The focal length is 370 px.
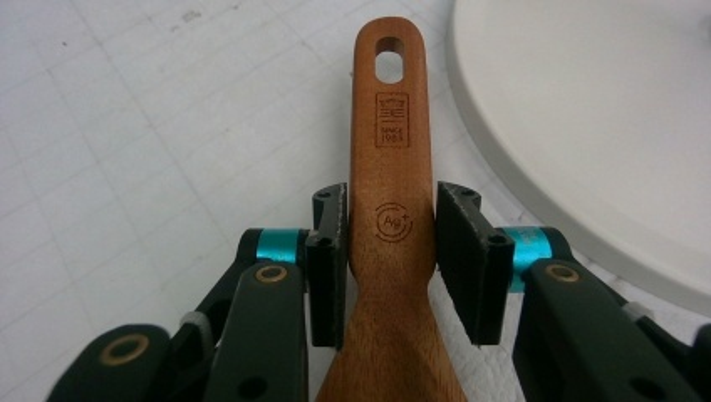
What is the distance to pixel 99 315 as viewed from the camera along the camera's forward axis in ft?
0.371

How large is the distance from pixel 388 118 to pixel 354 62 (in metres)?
0.023

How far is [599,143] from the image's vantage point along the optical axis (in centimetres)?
11.6

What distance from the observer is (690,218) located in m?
0.104

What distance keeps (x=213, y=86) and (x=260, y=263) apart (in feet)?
0.349

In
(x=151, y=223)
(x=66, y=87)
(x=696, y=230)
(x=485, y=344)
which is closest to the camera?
(x=485, y=344)

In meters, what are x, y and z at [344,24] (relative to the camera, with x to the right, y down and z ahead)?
(-0.005, -0.077, 0.159)

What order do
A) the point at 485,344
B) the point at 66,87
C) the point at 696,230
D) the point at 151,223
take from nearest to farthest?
1. the point at 485,344
2. the point at 696,230
3. the point at 151,223
4. the point at 66,87

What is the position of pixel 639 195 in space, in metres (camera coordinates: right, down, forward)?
(0.085, -0.002, 0.108)

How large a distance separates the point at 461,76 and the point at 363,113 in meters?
0.054

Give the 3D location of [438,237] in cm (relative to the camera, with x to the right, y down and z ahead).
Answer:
(2.1, 0.9, 9.1)

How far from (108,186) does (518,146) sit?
0.144 m

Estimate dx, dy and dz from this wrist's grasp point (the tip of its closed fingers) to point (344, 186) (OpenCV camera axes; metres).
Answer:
(-0.012, -0.010, -0.016)

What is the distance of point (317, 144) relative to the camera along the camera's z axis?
13.4cm

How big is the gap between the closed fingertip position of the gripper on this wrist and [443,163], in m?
0.034

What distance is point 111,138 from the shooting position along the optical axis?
0.461 ft

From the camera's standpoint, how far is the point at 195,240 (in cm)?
12.2

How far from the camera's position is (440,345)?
0.080 m

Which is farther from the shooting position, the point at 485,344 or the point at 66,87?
the point at 66,87

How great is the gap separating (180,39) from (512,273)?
164 mm

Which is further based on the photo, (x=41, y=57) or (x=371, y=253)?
(x=41, y=57)

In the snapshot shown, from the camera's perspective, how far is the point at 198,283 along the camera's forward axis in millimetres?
116

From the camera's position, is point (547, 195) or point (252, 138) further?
point (252, 138)

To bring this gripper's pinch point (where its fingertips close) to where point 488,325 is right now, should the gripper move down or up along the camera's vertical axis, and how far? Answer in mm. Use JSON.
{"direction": "down", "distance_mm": 19}

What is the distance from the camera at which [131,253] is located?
121 mm

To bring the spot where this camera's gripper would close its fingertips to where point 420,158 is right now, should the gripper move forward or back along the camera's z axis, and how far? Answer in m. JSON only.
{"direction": "back", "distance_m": 0.018}

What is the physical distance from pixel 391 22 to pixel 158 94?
3.91 inches
